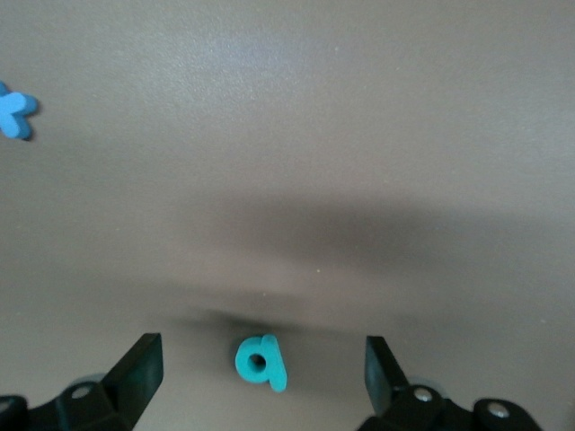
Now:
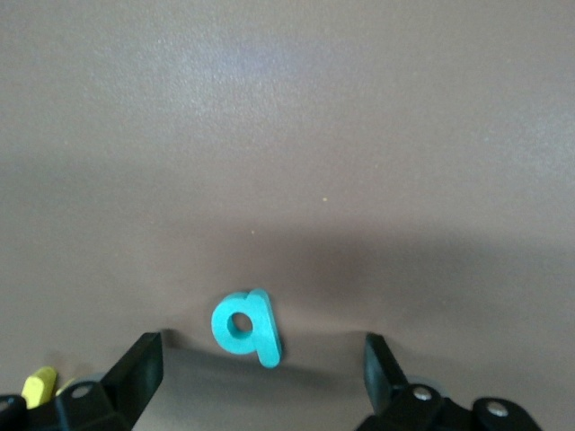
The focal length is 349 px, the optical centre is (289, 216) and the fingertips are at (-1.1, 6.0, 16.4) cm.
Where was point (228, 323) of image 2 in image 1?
[247, 361]
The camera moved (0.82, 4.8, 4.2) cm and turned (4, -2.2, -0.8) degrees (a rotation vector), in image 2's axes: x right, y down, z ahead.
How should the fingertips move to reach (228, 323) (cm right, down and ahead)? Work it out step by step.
Same point in image 1: (247, 361)
Lens distortion: small
Corrected for the turn = (247, 361) rotated by (-4, 2.2, 0.8) degrees = (257, 389)
Shift in y = 389 − 323 = 66 px
Pixels from centre = 389 − 216 = 173 px
Depth = (focal length × move down − pixels from centre × move ahead) ÷ shift = (349 × 4.8 − 173 × 4.2) ÷ 66 = (1675.2 − 726.6) ÷ 66 = 948.6 ÷ 66 = 14.4 cm
Right of the camera = (x − centre x) × depth ÷ focal length = (228 − 289) × 14.4 ÷ 349 = -2.5 cm
Down from the camera = (y − centre y) × depth ÷ focal length = (323 − 216) × 14.4 ÷ 349 = 4.4 cm
From the fingertips = (right, down, depth) − fingertips = (-2.5, 4.4, 14.4) − (-1.1, 6.0, 16.4) = (-1.4, -1.6, -2.0) cm
Between the fingers? maybe
